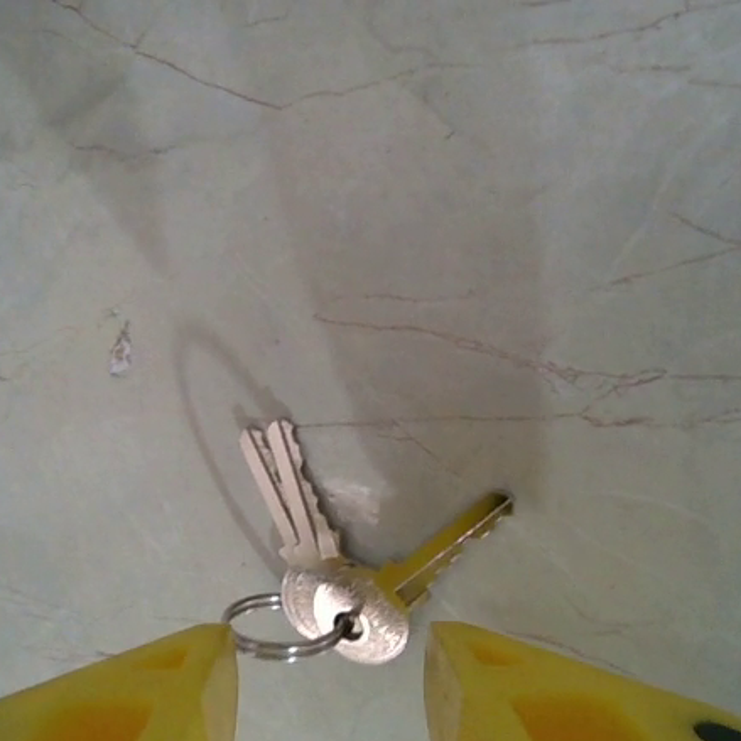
Q1. What's the vertical misalignment between the gripper heading and the key at <289, 490>, seen in the wrist cam in cm? Number only. Positive means up.
A1. +1.0

Q2. Side offset from my fingertips to the key at <289, 490> in cm? Number only. Positive means right.
A2. -0.7

Q3. Distance from the jaw tips to the key at <289, 490> along the approach axis in cm? Number only.
A3. 2.8

